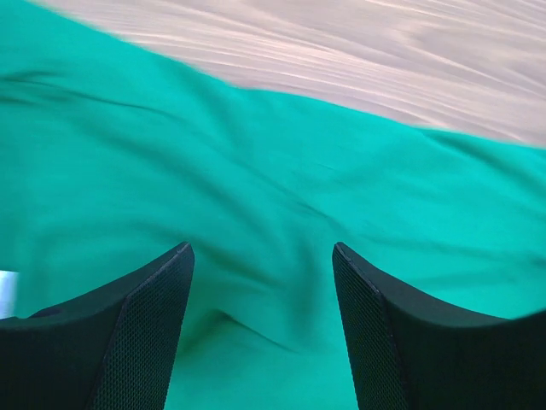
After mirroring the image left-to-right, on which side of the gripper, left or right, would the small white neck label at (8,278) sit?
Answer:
Right
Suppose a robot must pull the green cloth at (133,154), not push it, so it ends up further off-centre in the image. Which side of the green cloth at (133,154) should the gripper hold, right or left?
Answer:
Left
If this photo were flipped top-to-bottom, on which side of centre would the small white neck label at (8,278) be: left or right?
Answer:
Left
